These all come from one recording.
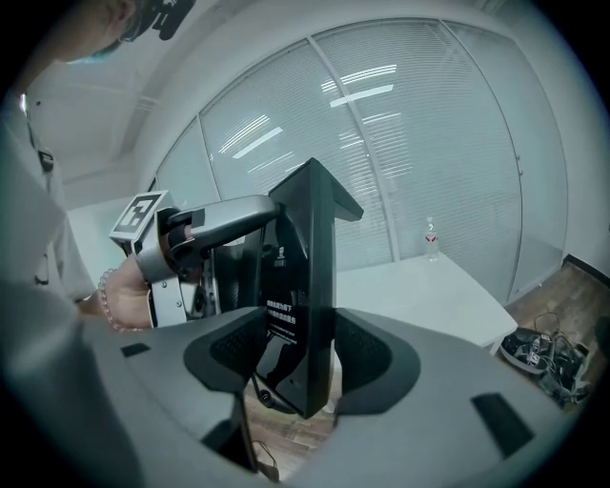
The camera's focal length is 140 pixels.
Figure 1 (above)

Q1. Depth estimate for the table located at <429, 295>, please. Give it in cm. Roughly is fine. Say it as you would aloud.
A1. forty-six centimetres

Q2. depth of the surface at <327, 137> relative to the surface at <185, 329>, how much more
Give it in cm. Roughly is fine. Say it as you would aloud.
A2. sixty-four centimetres

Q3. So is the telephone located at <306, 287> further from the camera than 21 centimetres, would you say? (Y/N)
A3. N

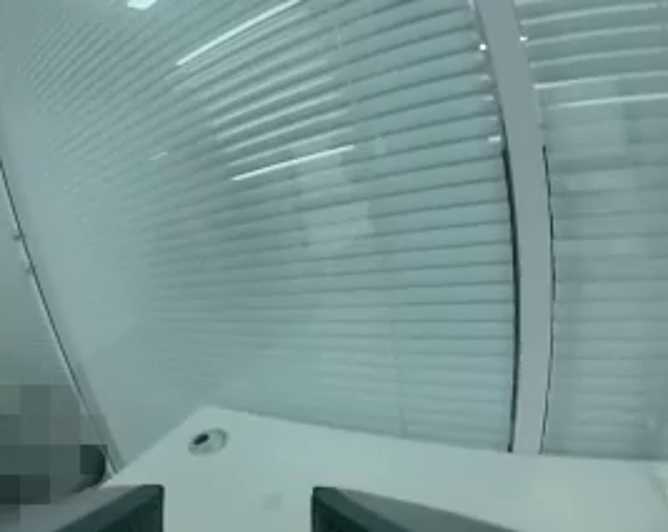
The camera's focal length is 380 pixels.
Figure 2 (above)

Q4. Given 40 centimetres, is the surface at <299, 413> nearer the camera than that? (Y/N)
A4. N

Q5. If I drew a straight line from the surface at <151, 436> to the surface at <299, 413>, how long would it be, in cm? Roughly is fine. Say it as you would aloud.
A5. forty-five centimetres

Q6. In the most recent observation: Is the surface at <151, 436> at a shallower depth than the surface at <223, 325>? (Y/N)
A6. N

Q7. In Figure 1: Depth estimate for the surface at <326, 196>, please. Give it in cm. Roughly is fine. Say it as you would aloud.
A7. eleven centimetres

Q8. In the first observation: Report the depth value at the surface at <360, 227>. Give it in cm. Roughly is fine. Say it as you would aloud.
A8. eighty-one centimetres

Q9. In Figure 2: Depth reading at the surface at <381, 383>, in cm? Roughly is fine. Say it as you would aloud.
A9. fifty-two centimetres

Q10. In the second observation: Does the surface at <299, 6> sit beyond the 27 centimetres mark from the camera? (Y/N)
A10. Y

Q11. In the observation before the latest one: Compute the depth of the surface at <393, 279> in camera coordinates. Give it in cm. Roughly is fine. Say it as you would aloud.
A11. sixty-five centimetres

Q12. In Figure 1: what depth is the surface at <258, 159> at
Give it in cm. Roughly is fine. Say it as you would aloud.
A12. eighty-four centimetres

